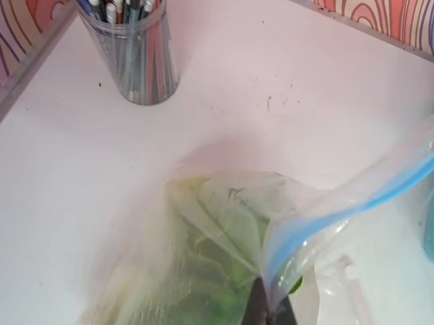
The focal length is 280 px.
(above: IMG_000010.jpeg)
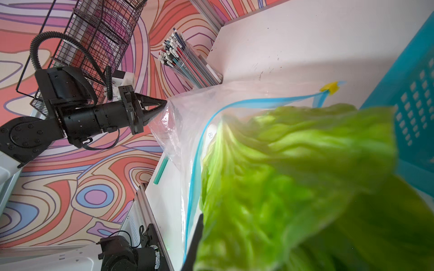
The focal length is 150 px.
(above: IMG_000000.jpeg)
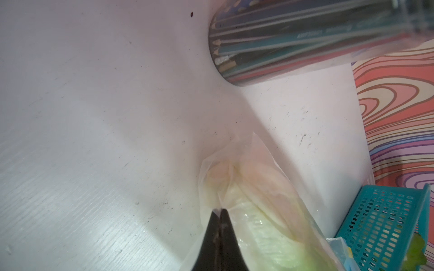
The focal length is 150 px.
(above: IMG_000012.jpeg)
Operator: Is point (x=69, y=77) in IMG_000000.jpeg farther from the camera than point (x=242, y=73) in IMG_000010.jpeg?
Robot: no
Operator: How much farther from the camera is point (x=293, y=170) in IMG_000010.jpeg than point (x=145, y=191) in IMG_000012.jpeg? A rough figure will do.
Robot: 24 cm
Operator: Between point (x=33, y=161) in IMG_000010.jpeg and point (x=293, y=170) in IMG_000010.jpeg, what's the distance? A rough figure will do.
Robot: about 33 cm
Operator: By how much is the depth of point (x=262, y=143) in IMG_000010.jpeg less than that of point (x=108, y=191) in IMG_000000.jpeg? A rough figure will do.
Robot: 19 cm
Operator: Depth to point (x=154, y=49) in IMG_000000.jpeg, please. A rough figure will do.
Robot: about 56 cm
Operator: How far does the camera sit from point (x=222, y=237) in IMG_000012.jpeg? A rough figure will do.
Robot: about 7 cm
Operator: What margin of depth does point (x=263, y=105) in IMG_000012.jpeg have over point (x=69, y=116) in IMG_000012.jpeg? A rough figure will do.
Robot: about 10 cm
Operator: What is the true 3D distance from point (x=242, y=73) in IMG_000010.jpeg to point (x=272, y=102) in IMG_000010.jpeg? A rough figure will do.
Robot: about 6 cm
